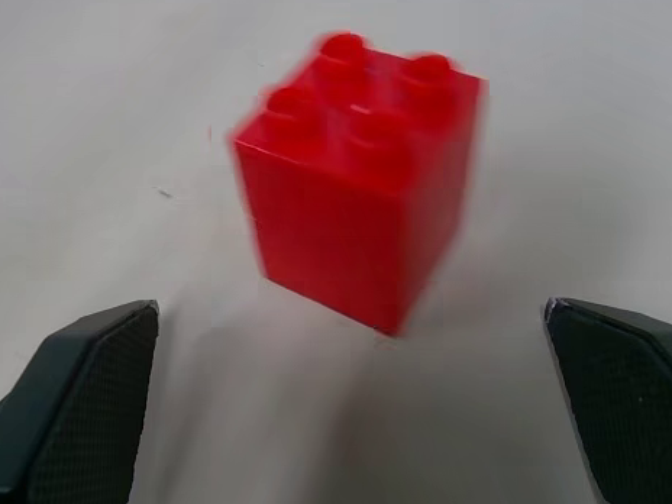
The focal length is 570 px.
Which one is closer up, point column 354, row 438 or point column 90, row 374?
point column 90, row 374
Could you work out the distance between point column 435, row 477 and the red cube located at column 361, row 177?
about 4.7 cm
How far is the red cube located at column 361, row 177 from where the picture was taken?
about 8.0 cm
